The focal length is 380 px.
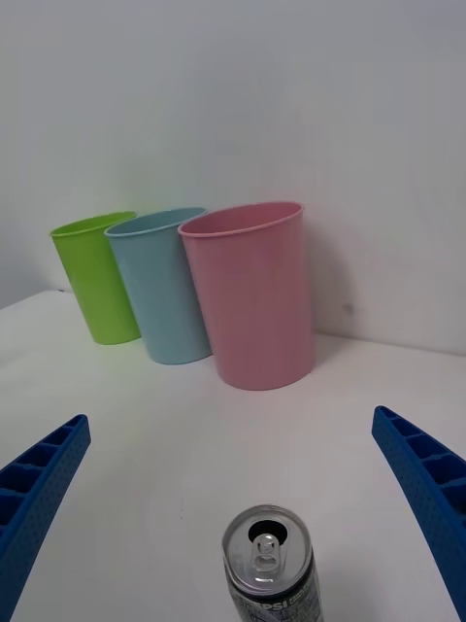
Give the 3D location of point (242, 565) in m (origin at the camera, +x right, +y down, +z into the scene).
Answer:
(0.007, 0.142, 0.213)

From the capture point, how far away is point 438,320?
1.668ft

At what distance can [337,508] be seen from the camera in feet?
1.11

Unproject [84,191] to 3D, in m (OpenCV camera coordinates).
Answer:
(-0.312, -0.264, 0.824)

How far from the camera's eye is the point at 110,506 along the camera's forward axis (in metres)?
0.39

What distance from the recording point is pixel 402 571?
284 mm

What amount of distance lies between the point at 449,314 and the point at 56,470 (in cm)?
51.7

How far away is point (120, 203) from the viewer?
2.535 feet

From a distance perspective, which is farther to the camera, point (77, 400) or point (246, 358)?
point (77, 400)

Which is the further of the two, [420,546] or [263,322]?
[263,322]

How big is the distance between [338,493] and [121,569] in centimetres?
20.3

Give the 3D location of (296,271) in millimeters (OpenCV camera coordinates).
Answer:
(82, -51, 467)

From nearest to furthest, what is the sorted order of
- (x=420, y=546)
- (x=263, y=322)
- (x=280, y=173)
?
(x=420, y=546)
(x=263, y=322)
(x=280, y=173)

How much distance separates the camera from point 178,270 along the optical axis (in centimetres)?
55.0

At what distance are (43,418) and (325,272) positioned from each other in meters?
0.47

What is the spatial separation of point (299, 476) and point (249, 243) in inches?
9.82

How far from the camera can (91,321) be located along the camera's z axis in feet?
2.38

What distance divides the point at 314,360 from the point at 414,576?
0.30 m

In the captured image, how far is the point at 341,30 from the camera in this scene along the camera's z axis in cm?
43.0

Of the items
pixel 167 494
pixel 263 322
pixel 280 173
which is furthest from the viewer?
pixel 280 173

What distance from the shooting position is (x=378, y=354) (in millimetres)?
546

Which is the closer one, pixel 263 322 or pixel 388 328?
pixel 263 322

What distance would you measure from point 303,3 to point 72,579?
64.0 centimetres
